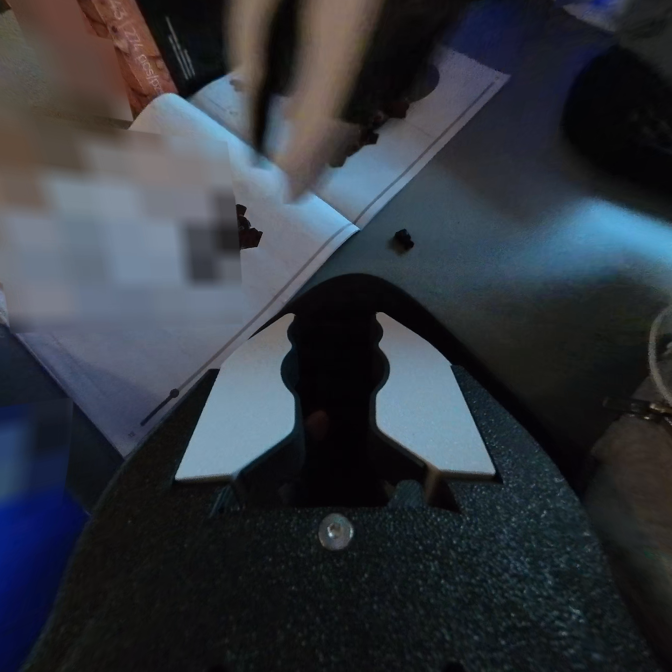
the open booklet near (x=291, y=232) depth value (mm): 190
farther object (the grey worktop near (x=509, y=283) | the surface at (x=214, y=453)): grey worktop near (x=509, y=283)
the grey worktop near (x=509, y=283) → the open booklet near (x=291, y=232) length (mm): 149
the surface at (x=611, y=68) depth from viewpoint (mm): 225
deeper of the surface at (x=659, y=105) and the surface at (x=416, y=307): surface at (x=659, y=105)
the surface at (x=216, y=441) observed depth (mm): 71
